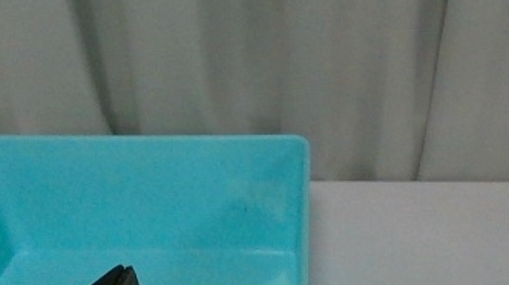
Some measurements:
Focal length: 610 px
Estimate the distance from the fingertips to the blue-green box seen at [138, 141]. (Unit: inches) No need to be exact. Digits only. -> 14
